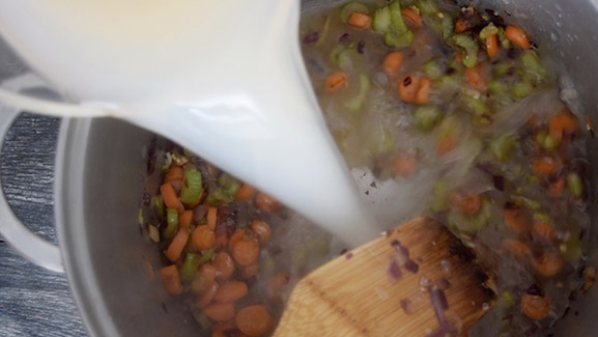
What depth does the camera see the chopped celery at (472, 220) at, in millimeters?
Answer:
530 millimeters.
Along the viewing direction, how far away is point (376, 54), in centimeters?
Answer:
I'd estimate 54.8 centimeters.
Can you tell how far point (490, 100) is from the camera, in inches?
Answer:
21.4 inches, roughly.
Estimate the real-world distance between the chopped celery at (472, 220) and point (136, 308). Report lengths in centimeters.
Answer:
roughly 17.6 centimeters
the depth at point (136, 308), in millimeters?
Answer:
Approximately 487 millimeters.
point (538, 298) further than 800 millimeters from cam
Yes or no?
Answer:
No.
